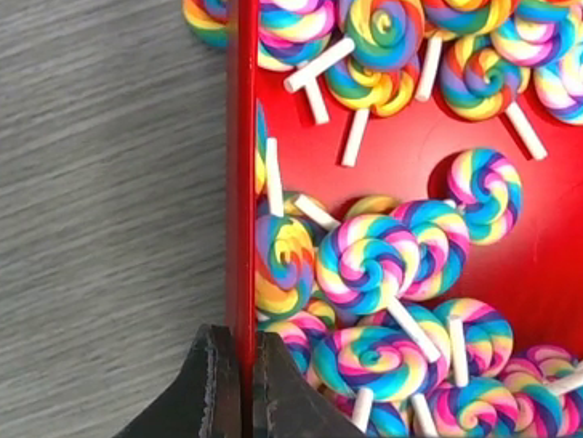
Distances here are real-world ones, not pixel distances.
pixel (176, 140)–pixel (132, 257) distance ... 37 mm
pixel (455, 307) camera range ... 176 mm
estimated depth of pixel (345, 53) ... 169 mm
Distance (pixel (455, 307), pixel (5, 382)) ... 131 mm
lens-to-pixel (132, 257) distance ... 182 mm
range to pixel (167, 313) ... 182 mm
